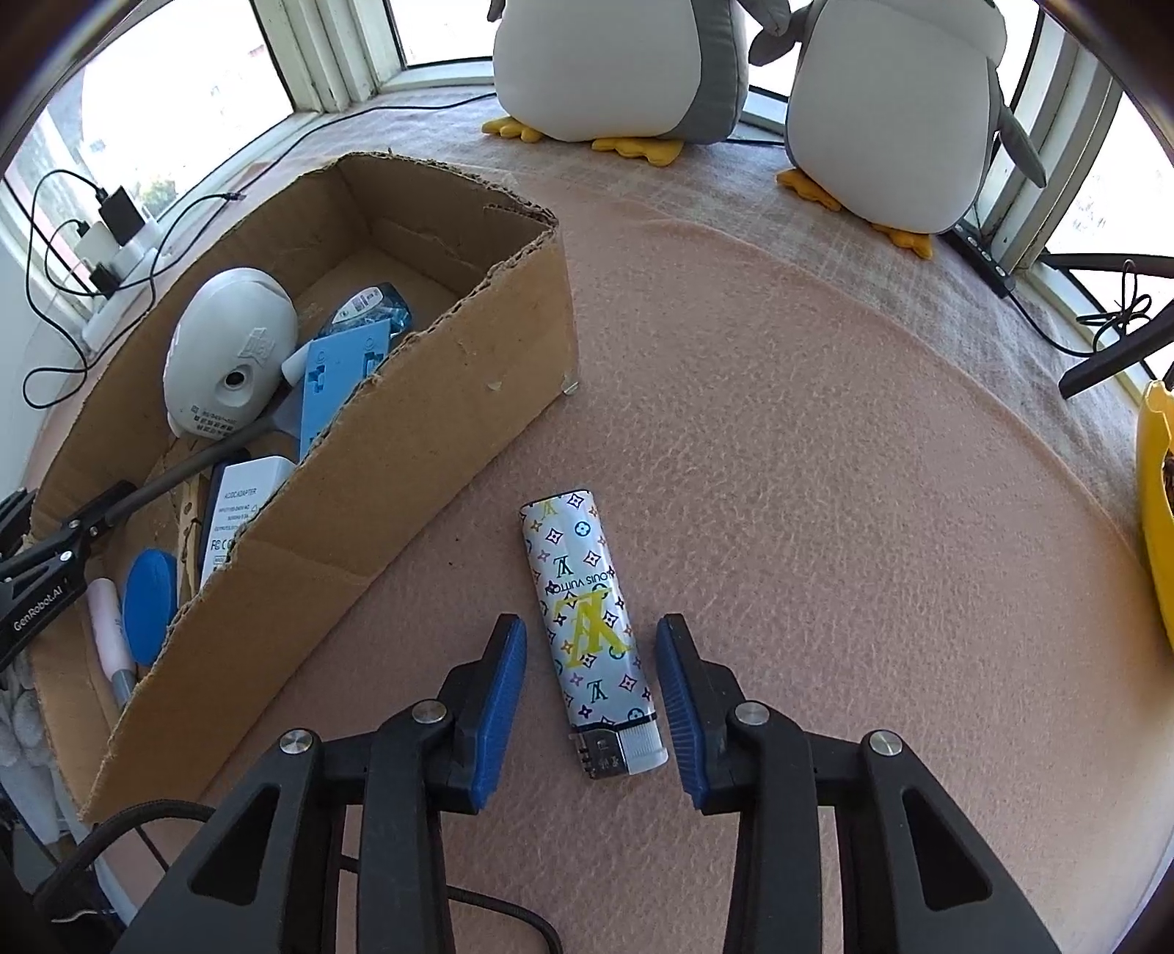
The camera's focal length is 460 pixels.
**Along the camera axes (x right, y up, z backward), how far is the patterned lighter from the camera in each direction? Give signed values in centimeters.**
(-0.1, -2.8, -11.9)

